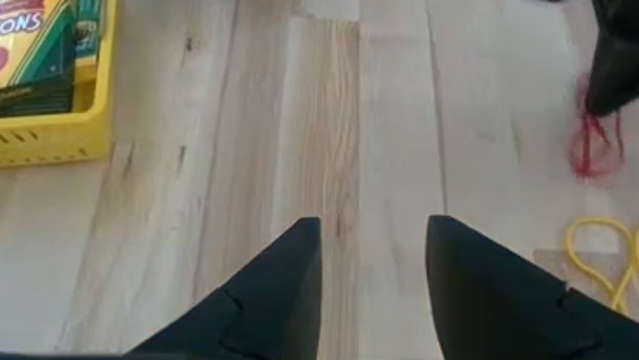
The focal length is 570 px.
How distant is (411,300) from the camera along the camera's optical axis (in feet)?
0.885

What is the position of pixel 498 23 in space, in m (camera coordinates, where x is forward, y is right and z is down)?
(0.356, 0.116, -0.101)

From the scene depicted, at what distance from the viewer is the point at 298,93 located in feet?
1.057

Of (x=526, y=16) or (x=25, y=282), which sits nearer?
(x=25, y=282)

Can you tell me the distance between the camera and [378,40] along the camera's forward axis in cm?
34.4

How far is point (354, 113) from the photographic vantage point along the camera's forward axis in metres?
0.318

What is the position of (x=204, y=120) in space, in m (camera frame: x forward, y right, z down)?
(0.310, -0.063, -0.033)

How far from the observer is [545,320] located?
6.6 cm

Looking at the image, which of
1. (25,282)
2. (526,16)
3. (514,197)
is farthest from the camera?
(526,16)

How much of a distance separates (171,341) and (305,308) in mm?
23

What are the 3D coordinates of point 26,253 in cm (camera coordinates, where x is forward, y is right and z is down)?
(27.1, -13.8, 3.4)

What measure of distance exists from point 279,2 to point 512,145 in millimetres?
169

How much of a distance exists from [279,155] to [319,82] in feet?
0.178

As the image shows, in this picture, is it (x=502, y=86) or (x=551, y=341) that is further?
(x=502, y=86)

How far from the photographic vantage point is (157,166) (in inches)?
11.65

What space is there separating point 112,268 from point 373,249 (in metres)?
0.125

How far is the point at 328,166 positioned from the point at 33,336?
15.8cm

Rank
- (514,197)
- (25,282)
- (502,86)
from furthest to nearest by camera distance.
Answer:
(502,86) → (514,197) → (25,282)

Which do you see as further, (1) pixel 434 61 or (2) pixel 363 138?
(1) pixel 434 61

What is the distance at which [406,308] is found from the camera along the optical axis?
267 millimetres

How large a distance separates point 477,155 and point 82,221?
0.682 feet

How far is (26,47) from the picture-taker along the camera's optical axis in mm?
269

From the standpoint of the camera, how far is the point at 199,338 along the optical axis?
0.063 m
